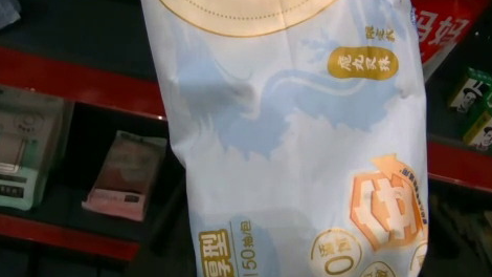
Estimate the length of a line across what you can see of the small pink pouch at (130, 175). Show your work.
True size ~ 11.5 cm
Edge pixels: (102, 166), (152, 182)
Size in pixels = sqrt((152 - 102)**2 + (182 - 166)**2) = 52 px
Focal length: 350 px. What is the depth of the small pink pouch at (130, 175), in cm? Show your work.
Distance = focal length * true size / size in pixels = 350 * 11.5 / 52 = 77.4 cm
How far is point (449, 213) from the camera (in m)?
0.786
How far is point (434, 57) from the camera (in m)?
0.353
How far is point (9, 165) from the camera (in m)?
0.689
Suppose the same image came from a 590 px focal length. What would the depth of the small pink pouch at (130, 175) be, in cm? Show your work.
Distance = focal length * true size / size in pixels = 590 * 11.5 / 52 = 130.5 cm
